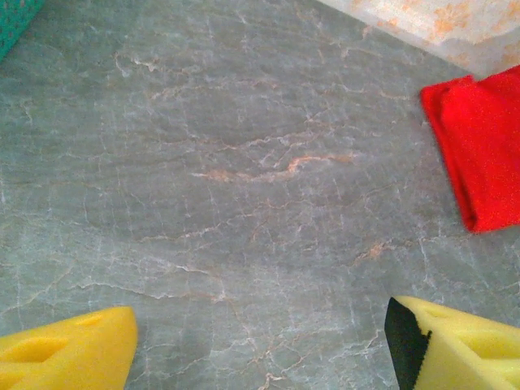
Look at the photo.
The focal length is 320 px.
### How far is the cloth located at 474,115 in front of your fingers, counting only the direction they point, in cm? No need to be exact.
34 cm

### Which direction, left or right, aligns the end effector with the cloth located at 474,115?
right

